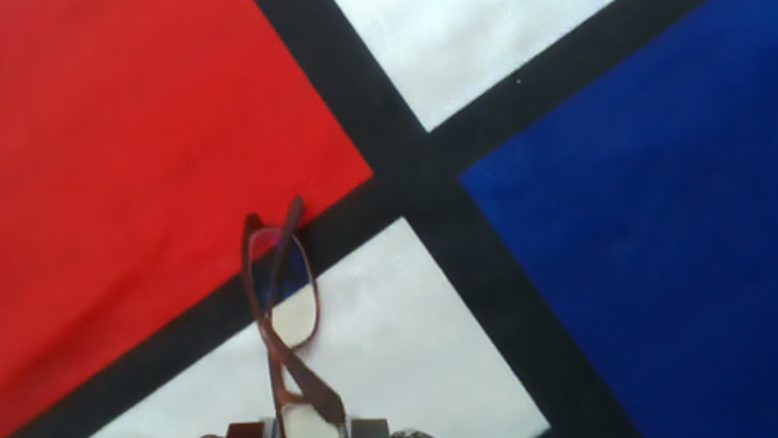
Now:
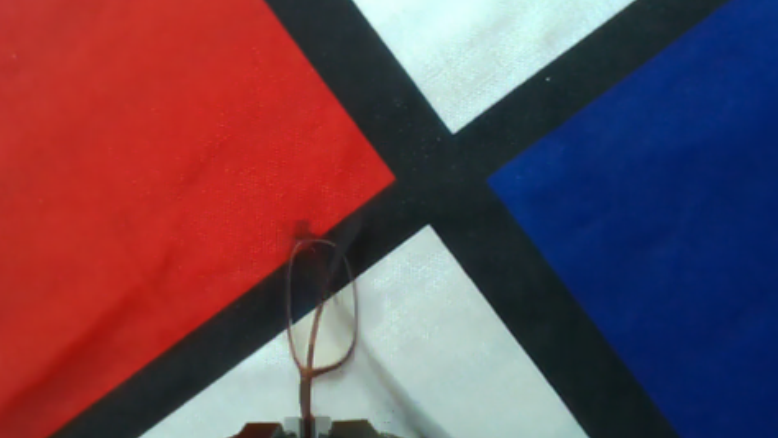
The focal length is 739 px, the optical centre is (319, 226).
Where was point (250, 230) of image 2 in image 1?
[238, 219]
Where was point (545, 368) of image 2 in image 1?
[509, 354]
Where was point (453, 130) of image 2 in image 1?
[429, 129]
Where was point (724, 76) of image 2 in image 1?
[689, 81]
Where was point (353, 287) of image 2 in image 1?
[331, 274]
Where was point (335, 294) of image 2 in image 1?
[315, 280]
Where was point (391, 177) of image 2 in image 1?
[369, 173]
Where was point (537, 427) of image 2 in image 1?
[499, 411]
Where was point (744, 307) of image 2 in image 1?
[701, 302]
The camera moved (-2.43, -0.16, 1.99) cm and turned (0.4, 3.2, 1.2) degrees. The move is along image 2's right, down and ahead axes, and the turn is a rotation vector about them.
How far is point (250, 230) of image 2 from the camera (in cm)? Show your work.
In image 1: (238, 219)
Lens distortion: small
Corrected for the turn = (238, 219) rotated by (-0.4, -3.2, -1.2) degrees = (196, 226)
Shift in x = 196 - 250 = -54 px
Pixels from centre = 196 - 319 = -123 px
Depth = (focal length * move right - pixels from centre * move ahead) / shift = (739 * (-2.43) - (-123) * 1.99) / (-54) = (-1795.77 - (-244.77)) / (-54) = -1551 / (-54) = 28.7 cm
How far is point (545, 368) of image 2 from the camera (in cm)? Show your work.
In image 1: (509, 354)
Lens distortion: small
Corrected for the turn = (509, 354) rotated by (-0.4, -3.2, -1.2) degrees = (468, 354)
Shift in x = 468 - 545 = -77 px
Pixels from centre = 468 - 319 = 149 px
Depth = (focal length * move right - pixels from centre * move ahead) / shift = (739 * (-2.43) - 149 * 1.99) / (-77) = (-1795.77 - 296.51) / (-77) = -2092.28 / (-77) = 27.2 cm
